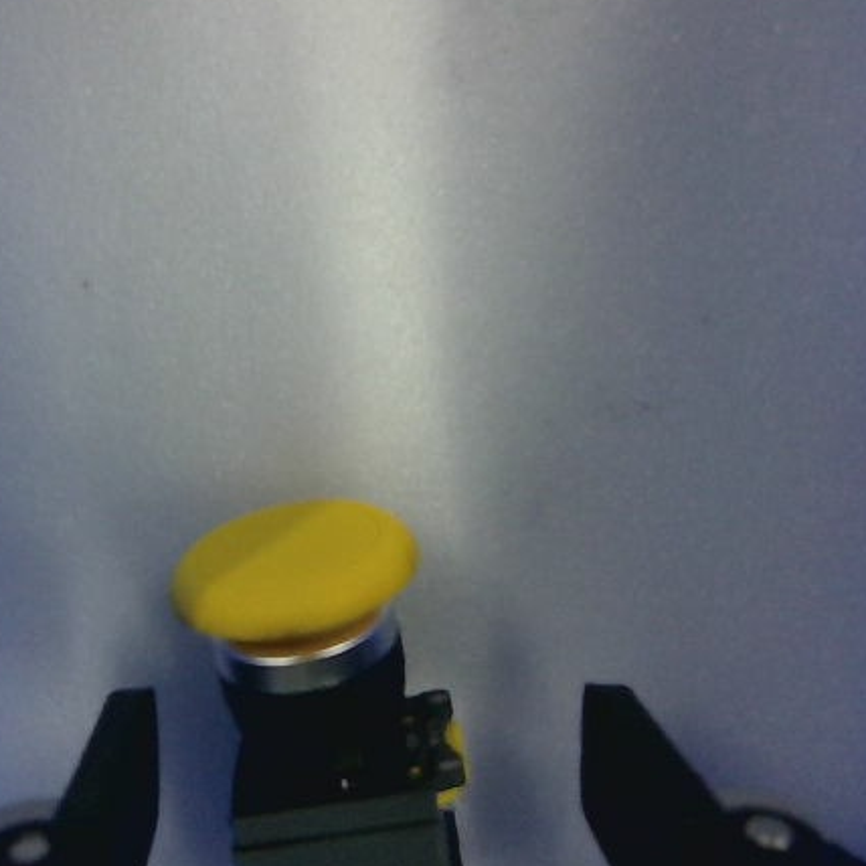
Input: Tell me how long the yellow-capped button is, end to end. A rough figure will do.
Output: About 0.04 m.
